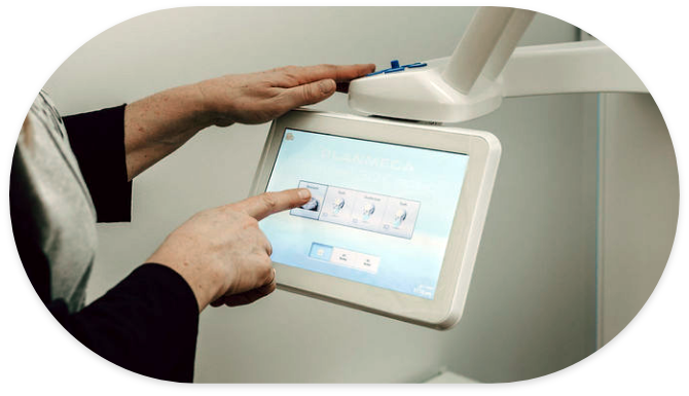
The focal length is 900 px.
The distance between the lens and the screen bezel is 0.913 m.
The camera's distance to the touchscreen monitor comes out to 0.964 m.
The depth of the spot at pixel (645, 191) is 1.275 m.
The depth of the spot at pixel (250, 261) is 0.930 m.
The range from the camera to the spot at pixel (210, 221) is 0.919 m.
